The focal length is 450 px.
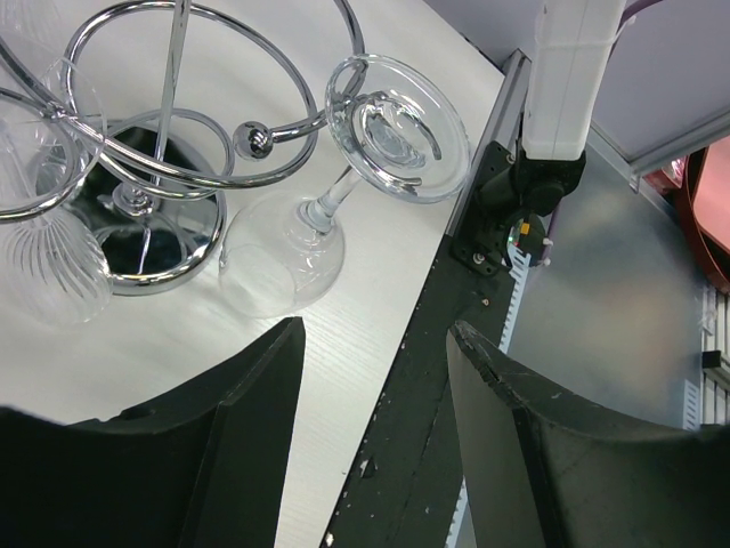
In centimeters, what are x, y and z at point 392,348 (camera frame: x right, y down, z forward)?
(2.2, 7.5, 45.1)

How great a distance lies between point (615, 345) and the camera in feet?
2.03

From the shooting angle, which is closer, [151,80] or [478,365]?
[478,365]

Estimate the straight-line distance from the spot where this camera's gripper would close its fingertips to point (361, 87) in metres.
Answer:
0.10

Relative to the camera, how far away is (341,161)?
48.6 cm

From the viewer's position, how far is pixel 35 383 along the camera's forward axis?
0.30m

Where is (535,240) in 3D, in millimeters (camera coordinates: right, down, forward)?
(221, -46, 596)

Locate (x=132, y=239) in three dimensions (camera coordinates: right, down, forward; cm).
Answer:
(-18.6, -2.8, 34.7)

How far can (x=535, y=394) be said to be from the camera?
0.09 metres

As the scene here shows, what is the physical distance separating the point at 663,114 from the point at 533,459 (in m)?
0.80

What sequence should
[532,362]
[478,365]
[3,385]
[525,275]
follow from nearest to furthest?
[478,365], [3,385], [532,362], [525,275]

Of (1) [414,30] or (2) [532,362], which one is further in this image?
(1) [414,30]

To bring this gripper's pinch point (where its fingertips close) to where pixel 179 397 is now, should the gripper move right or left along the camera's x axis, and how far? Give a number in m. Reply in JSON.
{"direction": "left", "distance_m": 0.037}

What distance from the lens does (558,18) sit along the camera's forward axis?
1.018ft

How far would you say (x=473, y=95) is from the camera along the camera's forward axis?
62.8cm

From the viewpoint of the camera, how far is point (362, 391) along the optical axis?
16.61 inches

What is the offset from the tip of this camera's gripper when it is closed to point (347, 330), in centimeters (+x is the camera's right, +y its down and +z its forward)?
(-2.4, 3.5, 28.3)

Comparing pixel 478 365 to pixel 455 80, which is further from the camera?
pixel 455 80

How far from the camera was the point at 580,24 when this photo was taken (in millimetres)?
311

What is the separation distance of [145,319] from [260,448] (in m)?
0.29

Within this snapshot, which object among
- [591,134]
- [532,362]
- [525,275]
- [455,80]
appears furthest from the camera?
[591,134]

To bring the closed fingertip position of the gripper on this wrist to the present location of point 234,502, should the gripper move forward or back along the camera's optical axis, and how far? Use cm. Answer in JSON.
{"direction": "back", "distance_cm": 6.8}

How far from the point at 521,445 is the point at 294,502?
0.34 meters

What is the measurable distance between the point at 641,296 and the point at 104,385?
71.2cm

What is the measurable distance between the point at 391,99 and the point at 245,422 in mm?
146

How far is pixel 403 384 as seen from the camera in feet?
1.45
